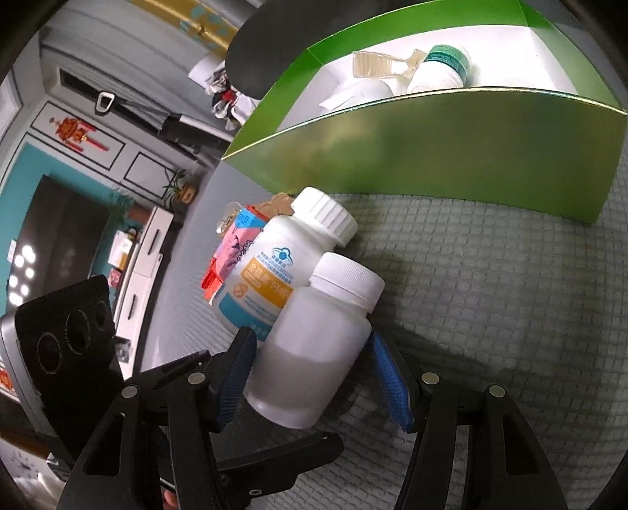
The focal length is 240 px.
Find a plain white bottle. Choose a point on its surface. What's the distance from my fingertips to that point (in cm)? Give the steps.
Where the fingertips would meet: pixel (314, 335), depth: about 12.9 cm
Plain white bottle: pixel (314, 345), depth: about 9.1 cm
Ahead = object depth - fingertip depth = 9.1 - 12.9 = -3.8 cm
Right of the fingertips: about 0.0 cm
Down from the fingertips: about -0.7 cm
Total distance = sqrt(ahead^2 + right^2 + down^2) = sqrt((-3.8)^2 + 0.0^2 + (-0.7)^2) = 3.9 cm
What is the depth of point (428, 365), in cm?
9.1
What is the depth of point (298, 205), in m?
0.126
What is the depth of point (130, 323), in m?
1.575
